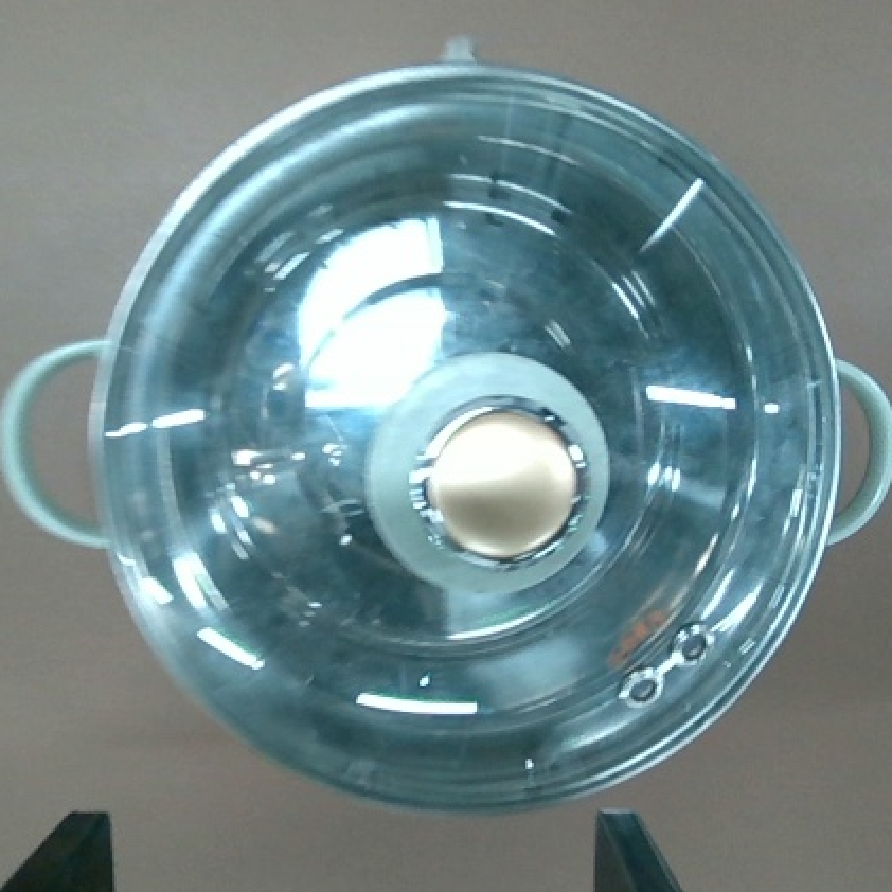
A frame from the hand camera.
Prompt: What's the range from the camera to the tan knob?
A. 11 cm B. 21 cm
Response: B.

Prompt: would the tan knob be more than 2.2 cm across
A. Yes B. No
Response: A.

